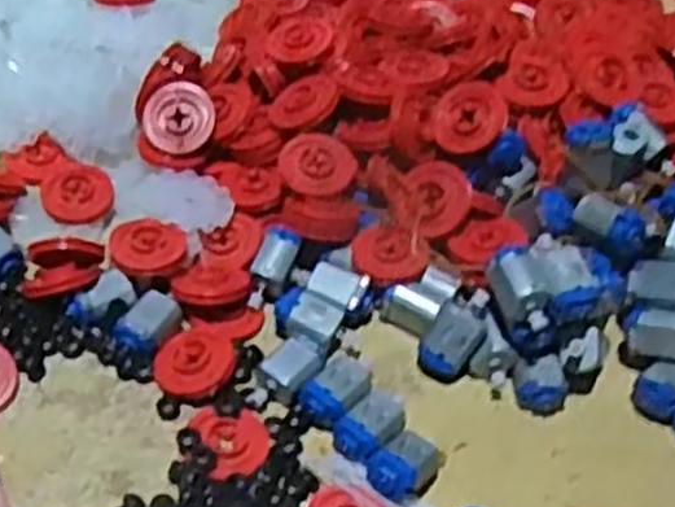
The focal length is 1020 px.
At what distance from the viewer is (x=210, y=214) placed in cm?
44.1

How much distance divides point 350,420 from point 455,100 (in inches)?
6.17

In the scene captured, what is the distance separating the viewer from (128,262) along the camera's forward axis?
0.417 m

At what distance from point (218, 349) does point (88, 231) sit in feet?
0.293

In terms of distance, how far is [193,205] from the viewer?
44.2 cm

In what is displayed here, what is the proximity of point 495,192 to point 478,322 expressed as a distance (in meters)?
0.075

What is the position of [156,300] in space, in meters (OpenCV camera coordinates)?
(-0.074, 0.019, 0.407)

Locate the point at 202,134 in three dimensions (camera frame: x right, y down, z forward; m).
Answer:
(-0.062, -0.054, 0.462)

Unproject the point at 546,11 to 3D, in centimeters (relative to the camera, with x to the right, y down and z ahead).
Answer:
(10.5, -12.4, 55.1)

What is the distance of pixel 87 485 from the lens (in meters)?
0.362

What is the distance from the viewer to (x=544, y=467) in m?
0.403

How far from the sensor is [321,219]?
437 millimetres

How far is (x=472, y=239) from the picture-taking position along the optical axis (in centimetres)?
44.2

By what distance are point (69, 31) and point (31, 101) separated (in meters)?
0.051

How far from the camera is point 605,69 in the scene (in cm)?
47.6

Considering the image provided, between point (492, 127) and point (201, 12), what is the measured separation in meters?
0.174

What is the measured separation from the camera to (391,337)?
43.7 centimetres

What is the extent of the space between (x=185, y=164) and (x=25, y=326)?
0.357 feet
